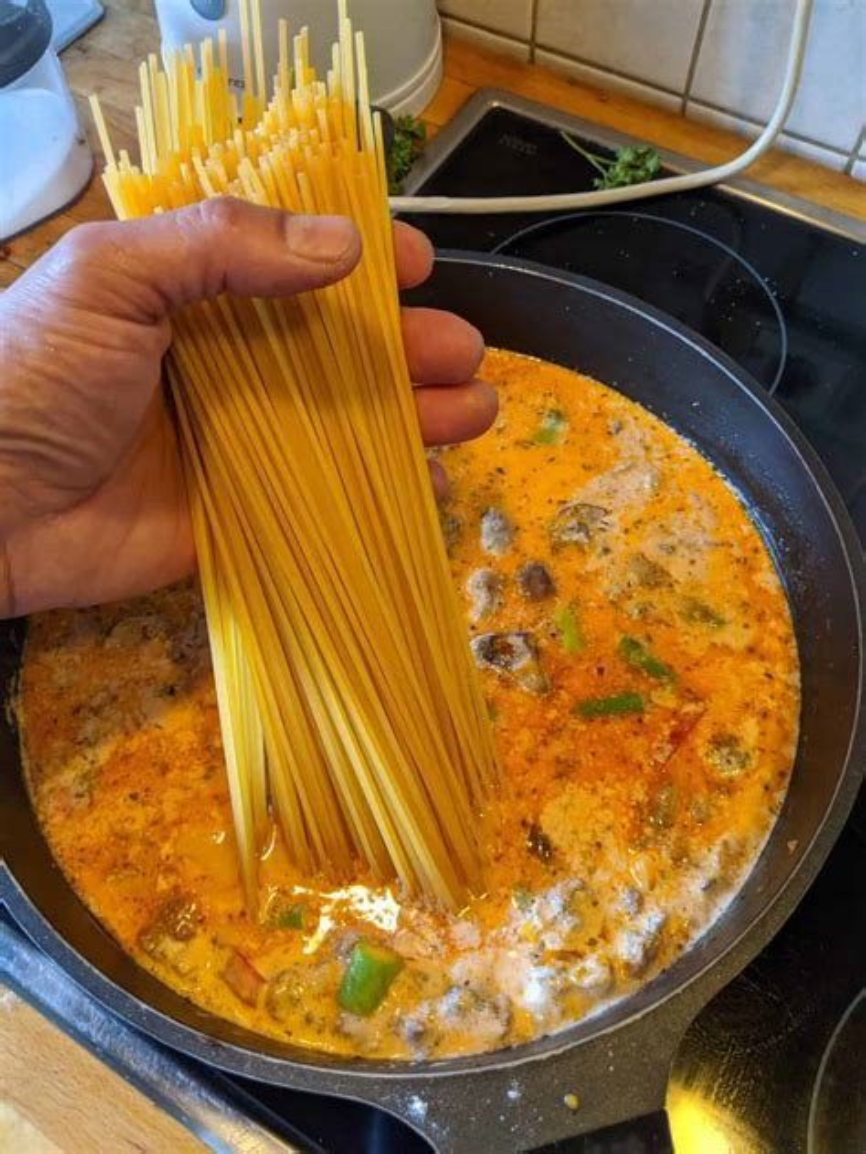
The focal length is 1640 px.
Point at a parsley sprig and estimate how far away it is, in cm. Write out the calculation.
Position in the image: (620, 163)
Endpoints: (563, 139), (656, 170)
Size in the image = √((656 − 563)² + (170 − 139)²) = 98 px
Real size ≈ 4.2 cm
Distance from the camera = focal length × real size ÷ size in the image = 1640 × 4.2 ÷ 98 = 70.3 cm
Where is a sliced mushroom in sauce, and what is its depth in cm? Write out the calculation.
Position in the image: (512, 660)
Endpoints: (474, 638), (549, 681)
Size in the image = √((549 − 474)² + (681 − 638)²) = 86 px
Real size ≈ 3.2 cm
Distance from the camera = focal length × real size ÷ size in the image = 1640 × 3.2 ÷ 86 = 61.0 cm
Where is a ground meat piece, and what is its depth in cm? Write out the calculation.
Position in the image: (170, 932)
Endpoints: (158, 959), (187, 897)
Size in the image = √((187 − 158)² + (959 − 897)²) = 68 px
Real size ≈ 2.3 cm
Distance from the camera = focal length × real size ÷ size in the image = 1640 × 2.3 ÷ 68 = 55.5 cm
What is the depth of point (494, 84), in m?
0.76
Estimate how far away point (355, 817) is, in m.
0.54
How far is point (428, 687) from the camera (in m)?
0.54
